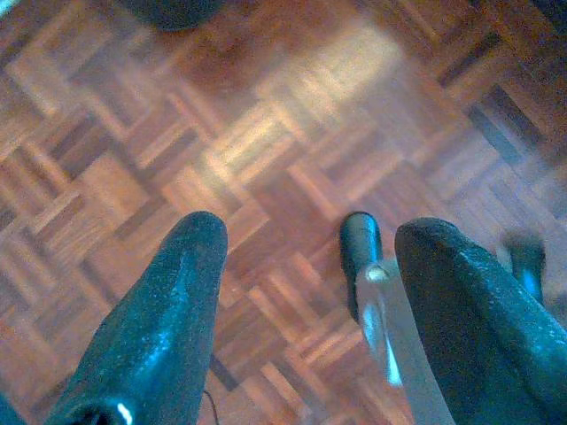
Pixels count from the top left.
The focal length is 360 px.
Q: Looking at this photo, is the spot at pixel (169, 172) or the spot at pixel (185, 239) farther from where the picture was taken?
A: The spot at pixel (169, 172)
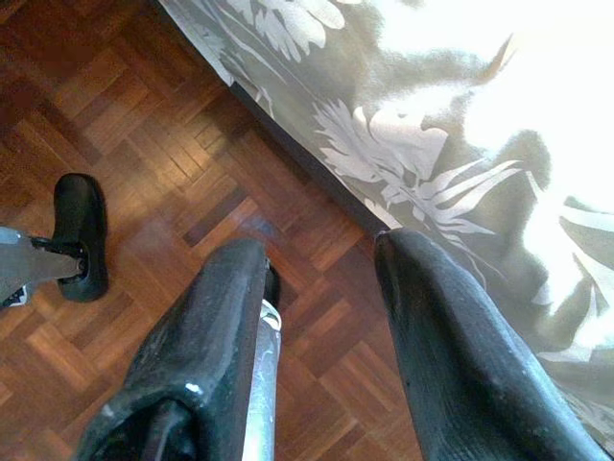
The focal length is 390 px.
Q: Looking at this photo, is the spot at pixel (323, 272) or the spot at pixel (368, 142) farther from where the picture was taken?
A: The spot at pixel (323, 272)
